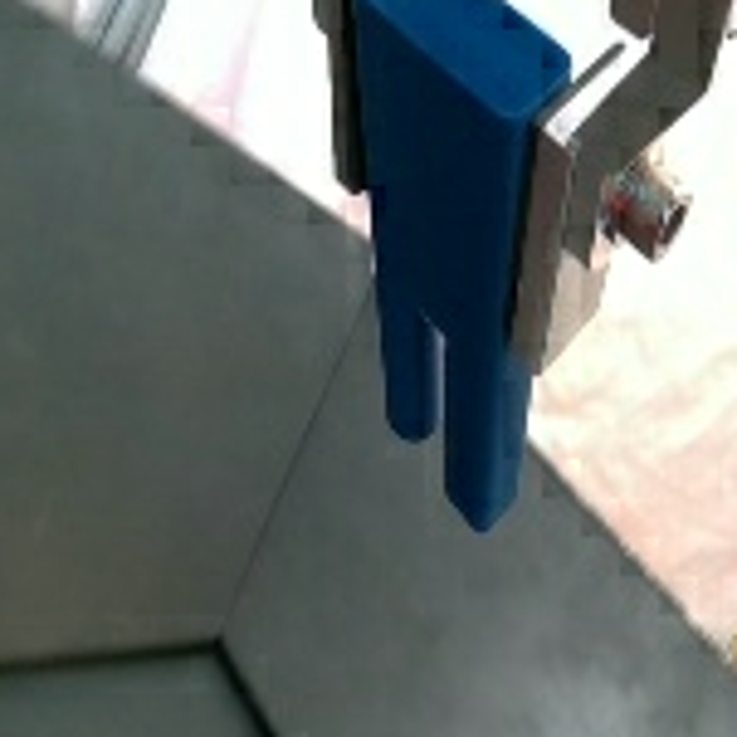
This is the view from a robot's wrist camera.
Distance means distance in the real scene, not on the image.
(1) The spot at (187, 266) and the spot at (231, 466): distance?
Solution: My estimate is 3.2 in.
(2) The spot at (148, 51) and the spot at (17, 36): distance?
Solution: My estimate is 21.0 in.
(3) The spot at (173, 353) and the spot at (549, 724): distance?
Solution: My estimate is 9.1 in.
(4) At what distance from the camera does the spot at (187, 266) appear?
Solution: It's about 15.6 in away.
